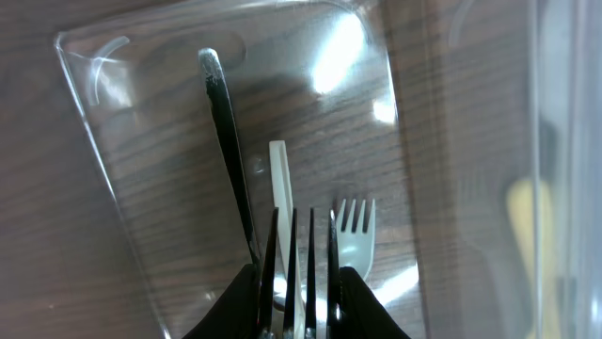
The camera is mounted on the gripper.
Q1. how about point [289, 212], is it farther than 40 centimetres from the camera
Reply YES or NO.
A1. NO

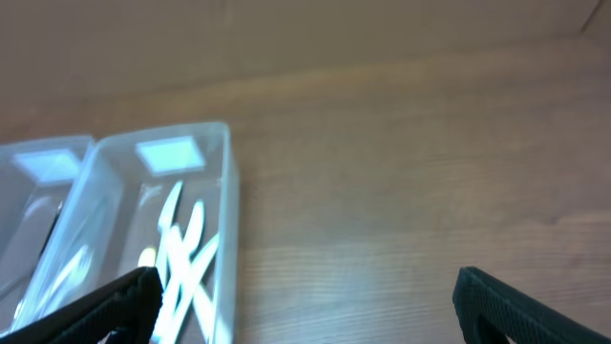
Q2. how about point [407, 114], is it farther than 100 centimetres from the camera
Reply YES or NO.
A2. NO

